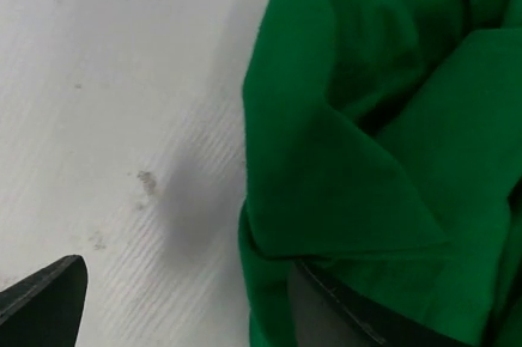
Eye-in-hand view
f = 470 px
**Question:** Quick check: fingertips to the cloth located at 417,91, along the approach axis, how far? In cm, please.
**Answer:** 5.3 centimeters.

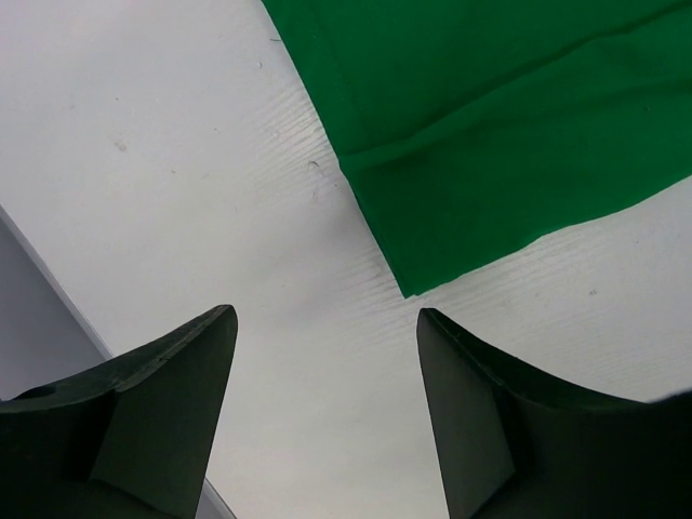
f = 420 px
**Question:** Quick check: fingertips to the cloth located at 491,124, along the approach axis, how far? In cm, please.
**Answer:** 8.8 centimeters.

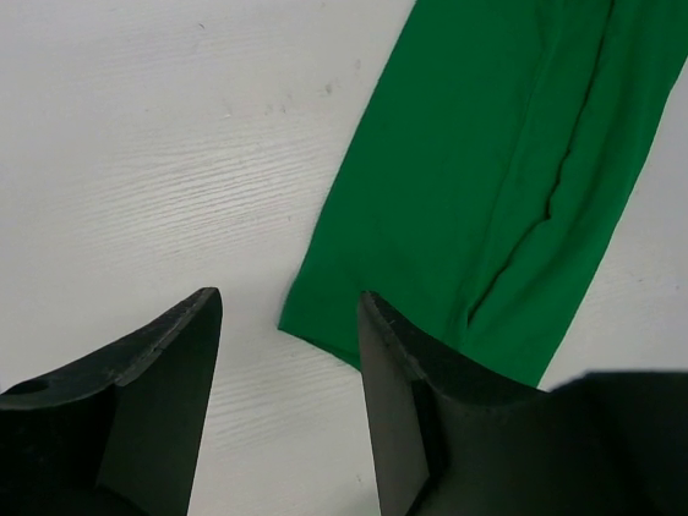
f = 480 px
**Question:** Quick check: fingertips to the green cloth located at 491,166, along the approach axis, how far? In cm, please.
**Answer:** 20.1 centimeters.

